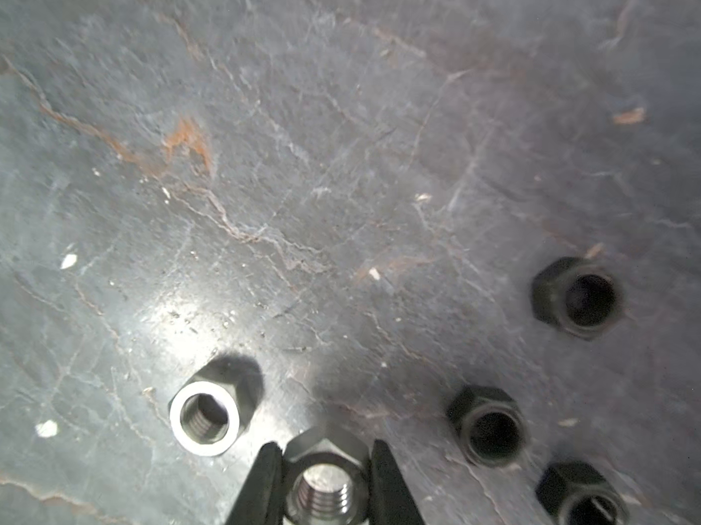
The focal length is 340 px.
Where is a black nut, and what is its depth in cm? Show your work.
Position in the image: (582, 503)
Opposite edges: (555, 523), (610, 484)
Apparent size = √((610 - 555)² + (523 - 484)²) = 67 px
Physical size ≈ 2.0 cm
Depth = focal length × physical size / apparent size = 340 × 2.0 / 67 = 10.1 cm
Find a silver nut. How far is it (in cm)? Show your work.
Position in the image: (216, 428)
Opposite edges: (186, 384), (240, 434)
Apparent size = √((240 - 186)² + (434 - 384)²) = 74 px
Physical size ≈ 2.3 cm
Depth = focal length × physical size / apparent size = 340 × 2.3 / 74 = 10.6 cm
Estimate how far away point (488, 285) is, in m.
0.111
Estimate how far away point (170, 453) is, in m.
0.122
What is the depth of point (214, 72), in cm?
11.1
